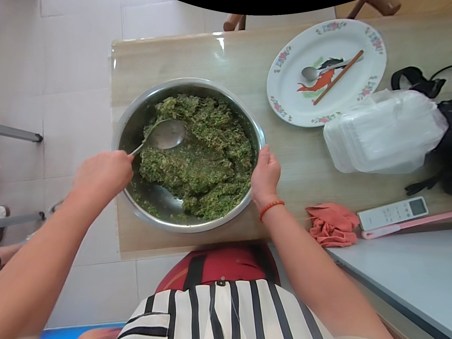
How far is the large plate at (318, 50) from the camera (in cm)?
52.4
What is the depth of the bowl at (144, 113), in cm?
47.7
